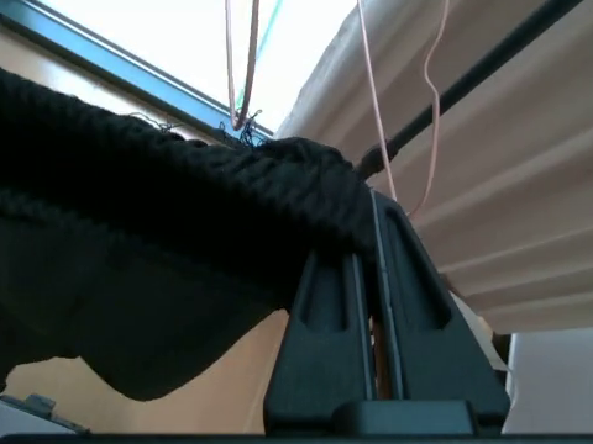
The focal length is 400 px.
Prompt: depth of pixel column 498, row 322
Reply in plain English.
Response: The range from the camera to pixel column 498, row 322 is 116.9 centimeters.

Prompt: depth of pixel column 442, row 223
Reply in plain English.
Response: The range from the camera to pixel column 442, row 223 is 90.4 centimeters.

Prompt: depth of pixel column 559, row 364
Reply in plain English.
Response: The range from the camera to pixel column 559, row 364 is 125.6 centimeters.

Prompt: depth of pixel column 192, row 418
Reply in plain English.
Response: The range from the camera to pixel column 192, row 418 is 107.8 centimeters.

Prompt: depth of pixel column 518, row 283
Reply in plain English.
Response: The range from the camera to pixel column 518, row 283 is 94.7 centimeters.

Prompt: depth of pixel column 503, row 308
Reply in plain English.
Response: The range from the camera to pixel column 503, row 308 is 108.8 centimeters.

